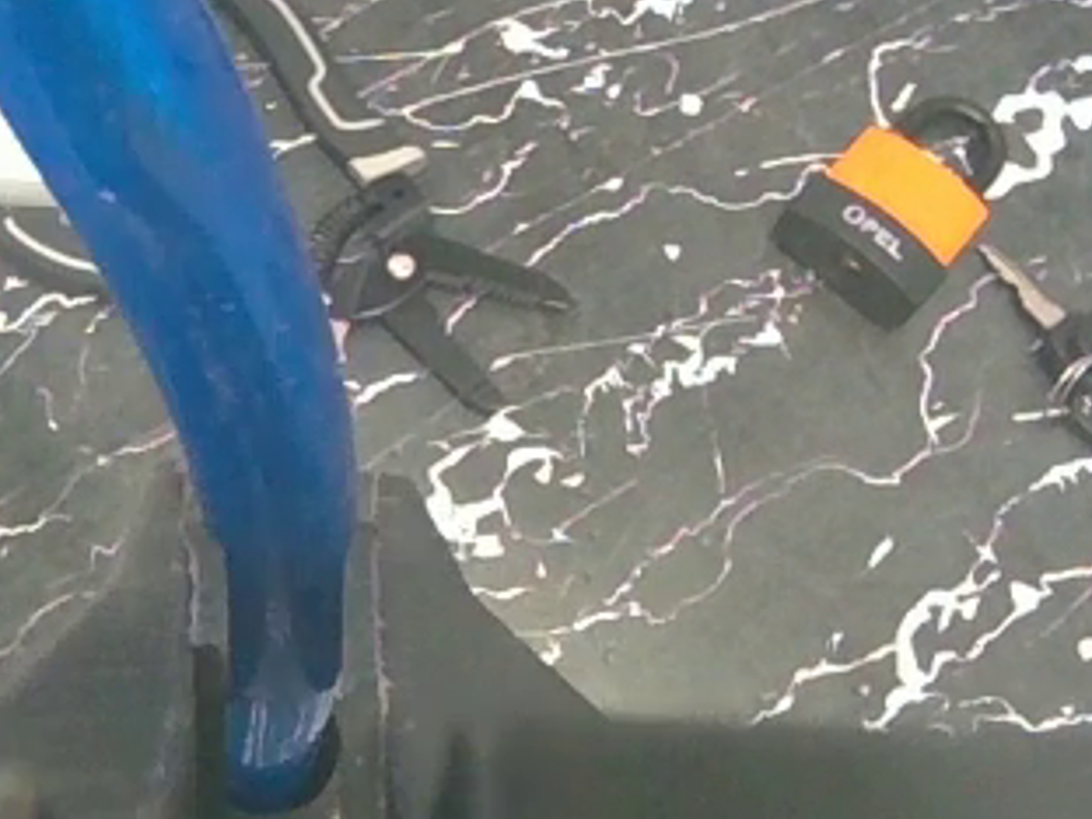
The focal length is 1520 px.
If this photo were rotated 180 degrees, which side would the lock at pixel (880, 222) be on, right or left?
Left.
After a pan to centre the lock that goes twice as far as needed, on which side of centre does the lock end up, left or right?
Left.
